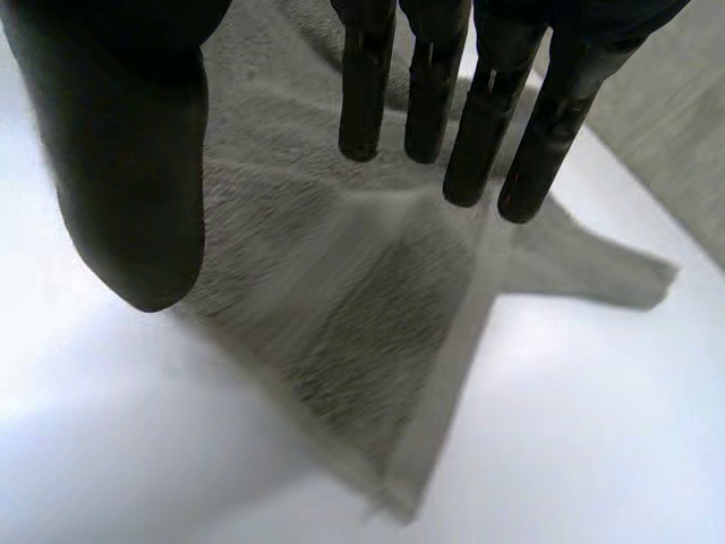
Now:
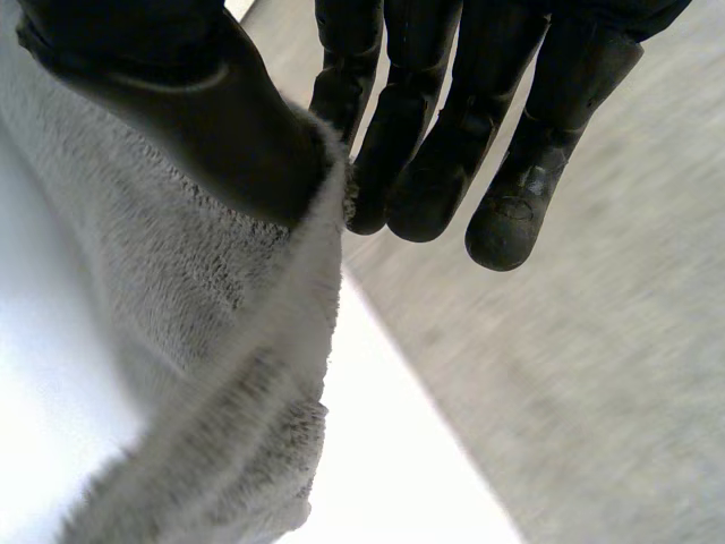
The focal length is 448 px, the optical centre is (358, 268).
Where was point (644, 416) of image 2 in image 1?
out of view
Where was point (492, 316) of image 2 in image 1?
out of view
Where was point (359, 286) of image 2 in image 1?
[647, 187]
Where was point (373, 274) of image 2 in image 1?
[672, 168]
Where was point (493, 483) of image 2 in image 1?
out of view
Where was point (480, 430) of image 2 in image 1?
out of view
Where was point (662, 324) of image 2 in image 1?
out of view
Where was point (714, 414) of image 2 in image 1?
out of view
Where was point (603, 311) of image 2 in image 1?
out of view
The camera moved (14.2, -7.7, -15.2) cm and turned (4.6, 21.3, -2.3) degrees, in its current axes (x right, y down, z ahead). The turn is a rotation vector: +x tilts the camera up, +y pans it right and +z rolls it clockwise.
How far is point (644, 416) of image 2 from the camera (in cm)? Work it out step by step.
Same point in image 1: out of view, so can't triangulate
Estimated depth ≈ 61.1 cm
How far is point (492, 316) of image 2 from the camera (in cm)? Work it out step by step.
Same point in image 1: out of view, so can't triangulate
Estimated depth ≈ 71.5 cm
